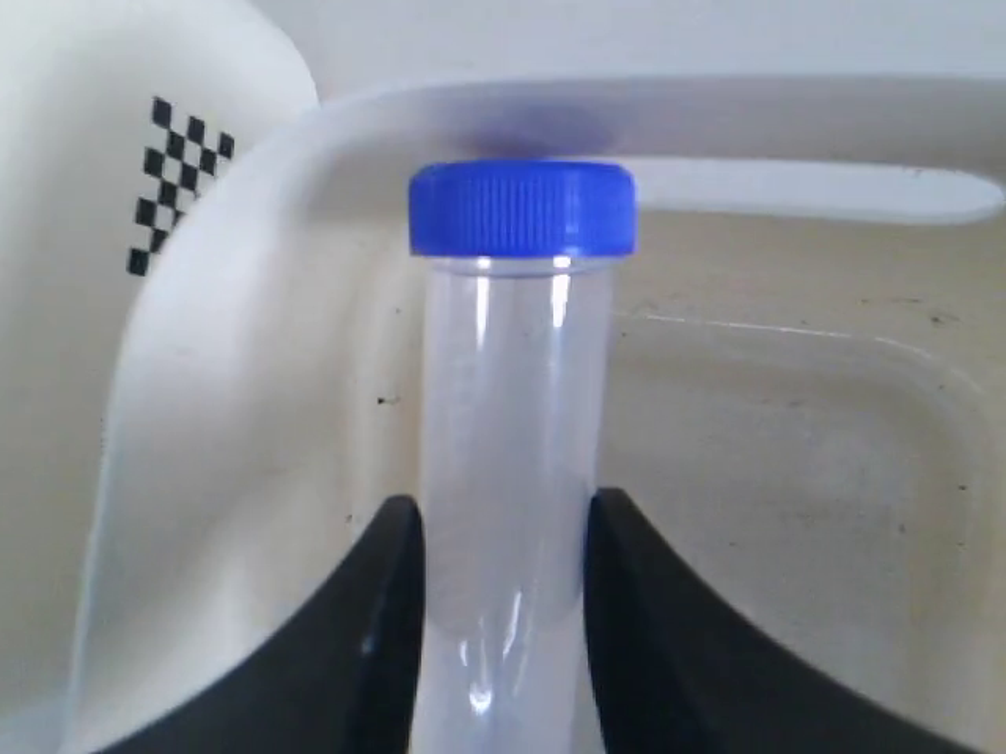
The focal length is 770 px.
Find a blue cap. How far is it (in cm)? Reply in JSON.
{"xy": [483, 208], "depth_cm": 9.4}
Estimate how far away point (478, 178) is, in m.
0.09
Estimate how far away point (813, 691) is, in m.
0.07
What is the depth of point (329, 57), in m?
0.28
